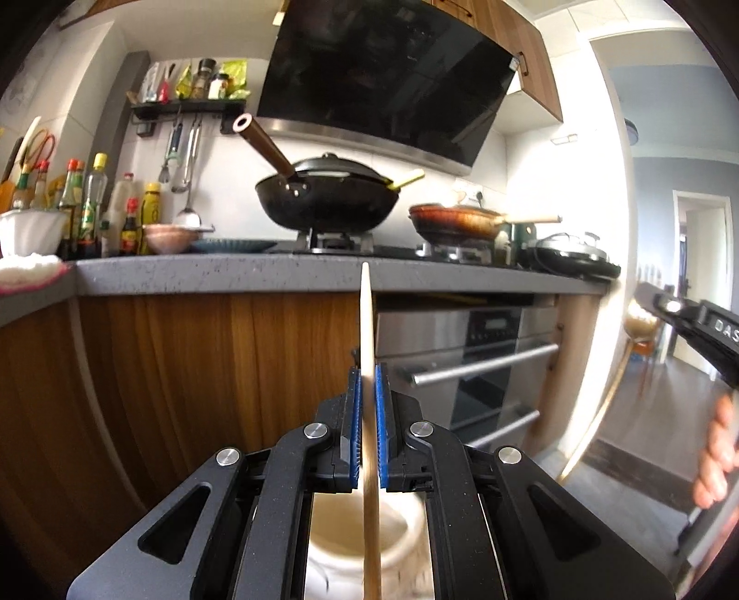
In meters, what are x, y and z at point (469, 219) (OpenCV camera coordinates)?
(0.282, -0.244, 0.753)

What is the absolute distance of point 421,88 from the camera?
78.2 cm

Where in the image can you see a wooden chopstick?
[368, 323]

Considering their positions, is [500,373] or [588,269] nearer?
[500,373]

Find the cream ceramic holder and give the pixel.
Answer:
(339, 528)

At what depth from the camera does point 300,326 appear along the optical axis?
394 millimetres

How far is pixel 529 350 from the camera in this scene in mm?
609

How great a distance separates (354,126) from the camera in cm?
83.7

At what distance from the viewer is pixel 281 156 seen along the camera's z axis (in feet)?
1.36

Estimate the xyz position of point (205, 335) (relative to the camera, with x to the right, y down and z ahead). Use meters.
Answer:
(-0.222, 0.042, 0.336)

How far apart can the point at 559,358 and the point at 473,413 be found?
16.44 inches

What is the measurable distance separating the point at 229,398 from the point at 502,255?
1083 millimetres

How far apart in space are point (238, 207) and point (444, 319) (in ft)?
2.37

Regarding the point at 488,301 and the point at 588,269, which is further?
the point at 588,269

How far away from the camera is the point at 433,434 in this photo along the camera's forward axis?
76mm

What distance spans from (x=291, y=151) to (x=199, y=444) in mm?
902

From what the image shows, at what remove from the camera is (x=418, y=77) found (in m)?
0.74

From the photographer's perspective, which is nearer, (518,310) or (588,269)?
(518,310)

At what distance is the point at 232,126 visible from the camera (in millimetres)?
711
